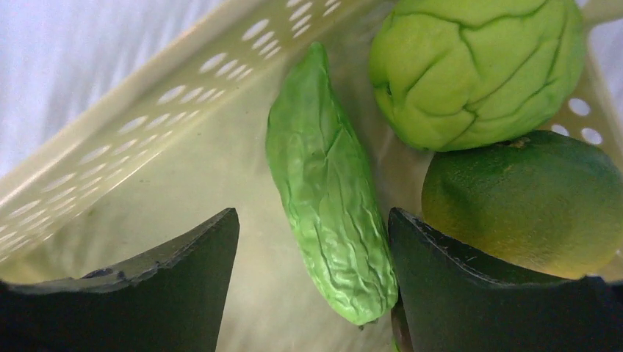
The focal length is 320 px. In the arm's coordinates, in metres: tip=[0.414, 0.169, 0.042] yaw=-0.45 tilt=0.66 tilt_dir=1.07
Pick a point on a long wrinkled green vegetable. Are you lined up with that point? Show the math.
Long wrinkled green vegetable: pixel (328, 191)
Going straight down, the gripper lands at: (312, 213)
Offset right in the picture ≈ 0.006 m
Offset up in the picture ≈ 0.016 m
Picture right, in the arm's axes = (cos(yaw), sin(yaw)) = (cos(-0.45), sin(-0.45)) = (0.900, -0.435)
Picture up, in the arm's axes = (-sin(yaw), cos(yaw)) = (0.435, 0.900)
Move = offset right * picture right + offset up * picture up = 0.006 * (0.900, -0.435) + 0.016 * (0.435, 0.900) = (0.012, 0.012) m
Target = tip + move = (0.414, 0.169) + (0.012, 0.012) = (0.426, 0.181) m
Length of the move = sqrt(0.012^2 + 0.012^2) = 0.017 m
Lined up (within 0.02 m)? 0.017 < 0.02, so yes
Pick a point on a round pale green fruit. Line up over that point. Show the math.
Round pale green fruit: pixel (474, 66)
Going straight down, the gripper lands at: (312, 213)
Offset right in the picture ≈ 0.046 m
Offset up in the picture ≈ 0.061 m
Picture right, in the arm's axes = (cos(yaw), sin(yaw)) = (cos(-0.45), sin(-0.45)) = (0.900, -0.435)
Picture up, in the arm's axes = (-sin(yaw), cos(yaw)) = (0.435, 0.900)
Move = offset right * picture right + offset up * picture up = 0.046 * (0.900, -0.435) + 0.061 * (0.435, 0.900) = (0.068, 0.035) m
Target = tip + move = (0.414, 0.169) + (0.068, 0.035) = (0.482, 0.204) m
Length of the move = sqrt(0.068^2 + 0.035^2) = 0.076 m
Already lined up (within 0.02 m)? 0.076 >= 0.02, so no
